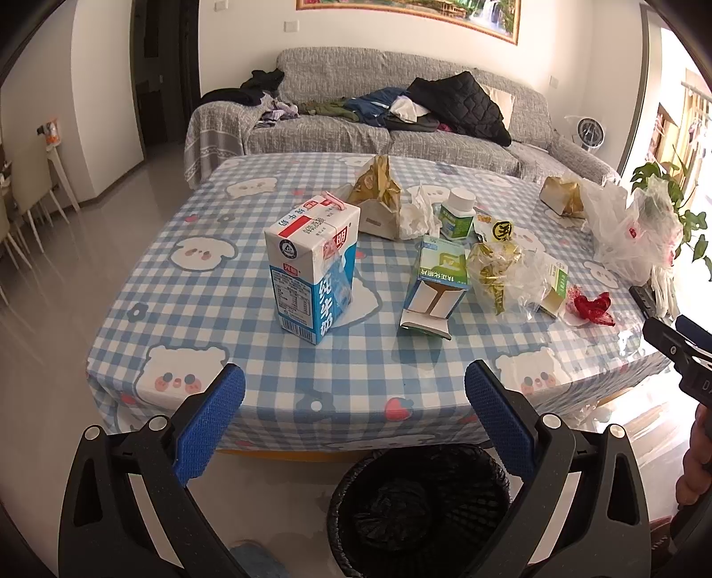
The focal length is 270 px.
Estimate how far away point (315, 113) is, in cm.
124.3
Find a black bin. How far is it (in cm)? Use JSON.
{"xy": [414, 512], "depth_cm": 42.6}
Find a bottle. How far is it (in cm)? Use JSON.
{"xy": [458, 211], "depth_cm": 34.2}
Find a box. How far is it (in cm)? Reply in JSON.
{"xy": [307, 290], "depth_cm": 19.3}
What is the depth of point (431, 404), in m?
0.208
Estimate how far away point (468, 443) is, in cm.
32.6
